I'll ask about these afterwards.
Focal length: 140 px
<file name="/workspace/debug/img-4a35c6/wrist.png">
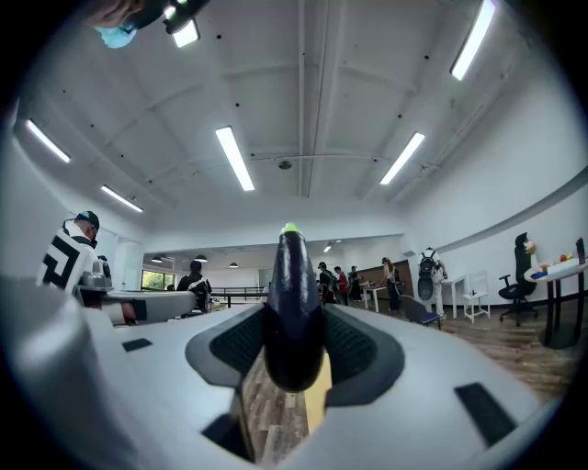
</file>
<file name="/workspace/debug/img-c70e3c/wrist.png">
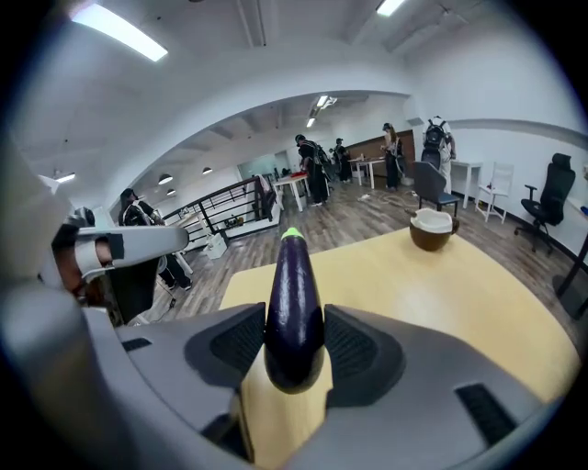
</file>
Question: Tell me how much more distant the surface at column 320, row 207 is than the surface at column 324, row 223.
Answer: That's about 73cm.

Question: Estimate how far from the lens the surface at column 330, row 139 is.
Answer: 496cm.

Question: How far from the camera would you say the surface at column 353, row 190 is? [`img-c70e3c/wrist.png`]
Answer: I'd say 365cm.

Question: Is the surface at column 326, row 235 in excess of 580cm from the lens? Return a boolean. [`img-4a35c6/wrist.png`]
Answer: False

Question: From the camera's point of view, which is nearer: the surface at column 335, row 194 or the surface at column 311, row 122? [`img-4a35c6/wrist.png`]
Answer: I'd say the surface at column 311, row 122.

